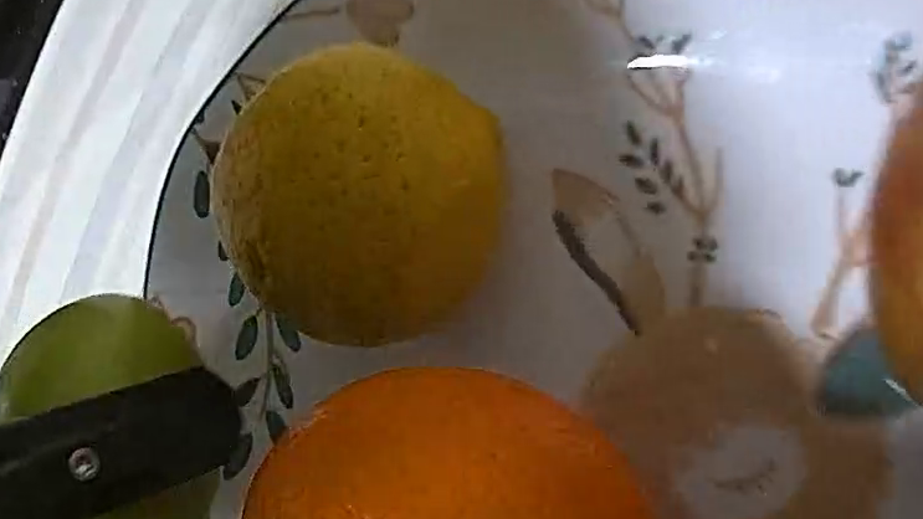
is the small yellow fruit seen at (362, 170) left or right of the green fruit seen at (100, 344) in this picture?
right
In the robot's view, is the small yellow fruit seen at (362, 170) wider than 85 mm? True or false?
false
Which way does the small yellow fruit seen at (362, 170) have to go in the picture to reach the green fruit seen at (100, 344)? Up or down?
down
